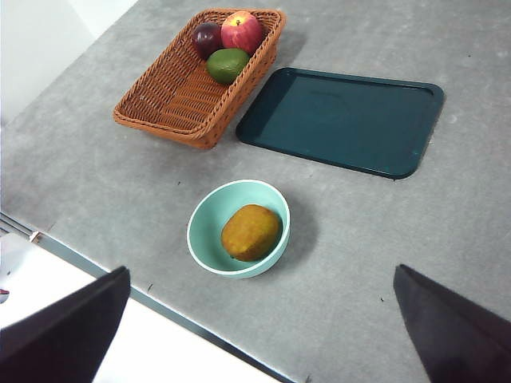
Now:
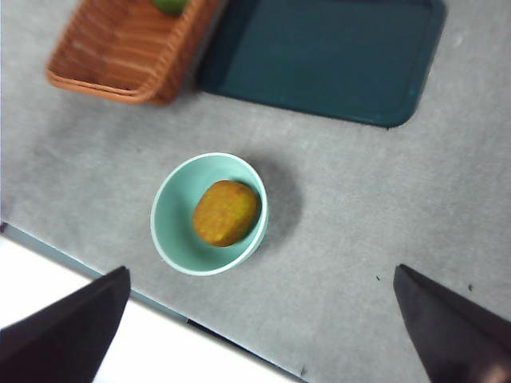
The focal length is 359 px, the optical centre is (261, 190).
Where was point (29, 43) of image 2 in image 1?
[98, 96]
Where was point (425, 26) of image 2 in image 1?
[427, 108]
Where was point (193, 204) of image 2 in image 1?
[222, 225]
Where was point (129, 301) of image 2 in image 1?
[149, 308]
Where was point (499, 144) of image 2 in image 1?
[487, 197]
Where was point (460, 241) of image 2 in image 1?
[455, 272]
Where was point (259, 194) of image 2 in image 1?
[281, 219]
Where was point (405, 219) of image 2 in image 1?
[407, 251]
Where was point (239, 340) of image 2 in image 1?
[250, 349]
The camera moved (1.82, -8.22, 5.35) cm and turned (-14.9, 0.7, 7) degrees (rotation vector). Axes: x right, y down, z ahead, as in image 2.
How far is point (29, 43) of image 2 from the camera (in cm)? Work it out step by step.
In image 1: (98, 96)
Lens distortion: small
With the camera's turn undone = (98, 96) rotated by (14.9, -0.7, -7) degrees = (58, 10)
Shift in y = 10 - 43 = -33 px
Pixels from centre = 10 - 190 = -180 px
Depth = (focal length · move down - pixels from centre · move ahead) / shift = (359 · (-8.22) - (-180) · 5.35) / (-33) = (-2950.98 - (-963)) / (-33) = -1987.98 / (-33) = 60.2 cm
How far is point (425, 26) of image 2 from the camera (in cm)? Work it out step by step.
In image 1: (427, 108)
Lens distortion: small
With the camera's turn undone = (427, 108) rotated by (14.9, -0.7, -7) degrees = (421, -21)
Shift in y = -21 - 26 = -47 px
Pixels from centre = -21 - 190 = -211 px
Depth = (focal length · move down - pixels from centre · move ahead) / shift = (359 · (-8.22) - (-211) · 5.35) / (-47) = (-2950.98 - (-1128.85)) / (-47) = -1822.13 / (-47) = 38.8 cm
